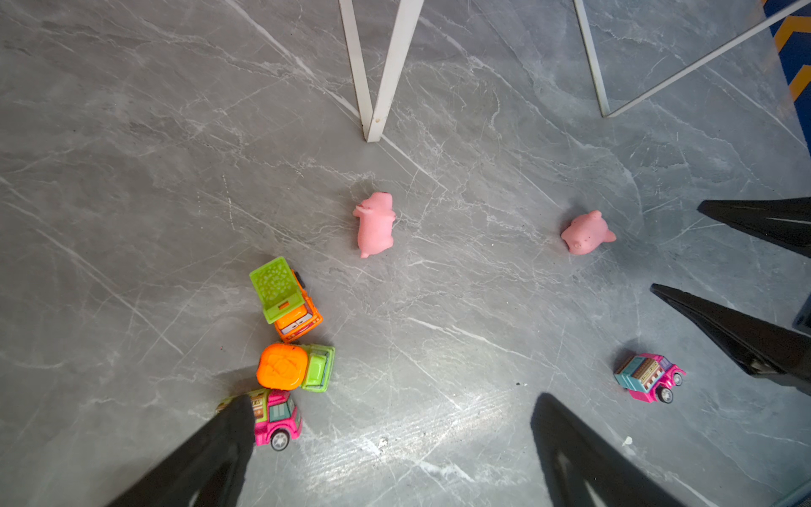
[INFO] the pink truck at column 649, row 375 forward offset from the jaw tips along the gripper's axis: 12.2 cm
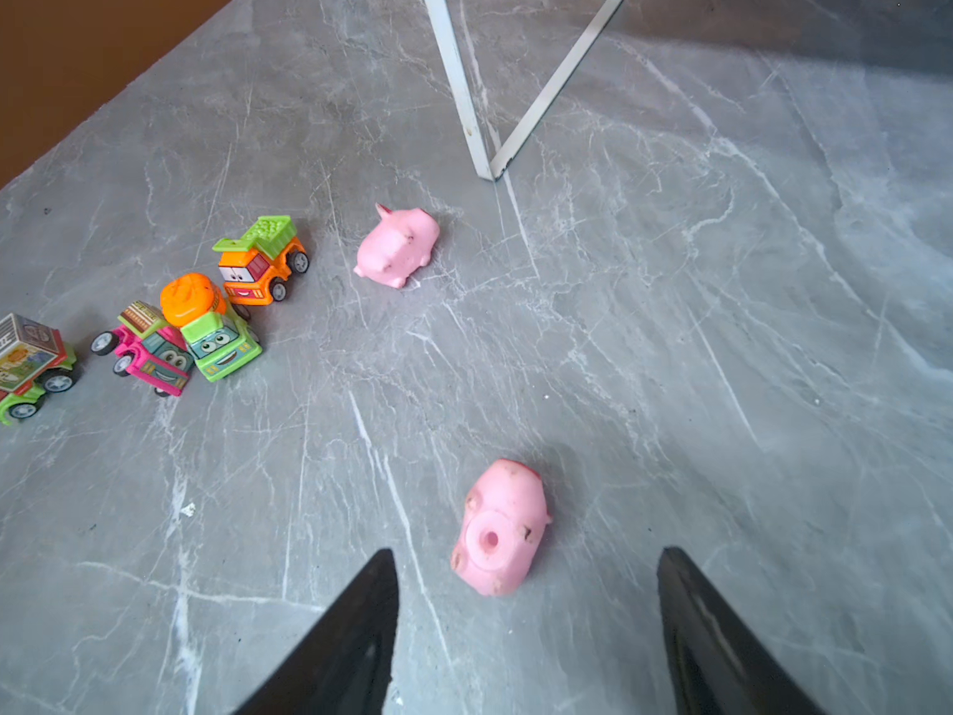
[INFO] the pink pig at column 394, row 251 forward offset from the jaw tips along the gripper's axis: 15.6 cm
